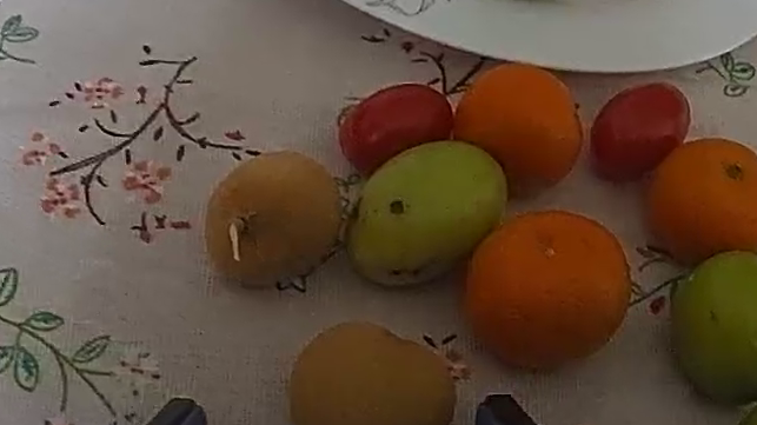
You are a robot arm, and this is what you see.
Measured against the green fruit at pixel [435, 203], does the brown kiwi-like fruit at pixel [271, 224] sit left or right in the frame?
Left

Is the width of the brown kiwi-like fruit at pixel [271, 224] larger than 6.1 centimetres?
No

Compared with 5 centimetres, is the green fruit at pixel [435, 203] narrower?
Yes

